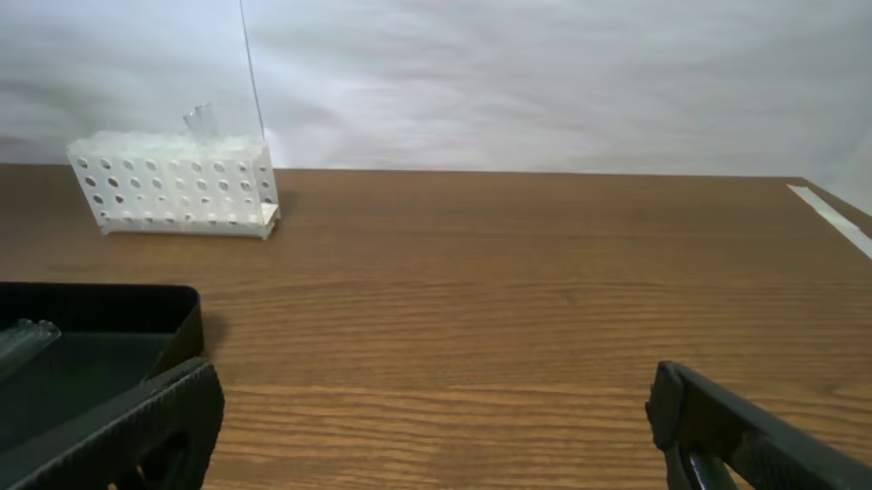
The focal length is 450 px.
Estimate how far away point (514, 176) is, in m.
0.631
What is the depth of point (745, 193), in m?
0.605
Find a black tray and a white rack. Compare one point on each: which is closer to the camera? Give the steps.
Black tray: pixel (131, 325), depth ≈ 33.9 cm
White rack: pixel (168, 184), depth ≈ 44.2 cm
Compare the depths: 33.9 < 44.2
Closer: black tray
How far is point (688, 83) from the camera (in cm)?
58.2
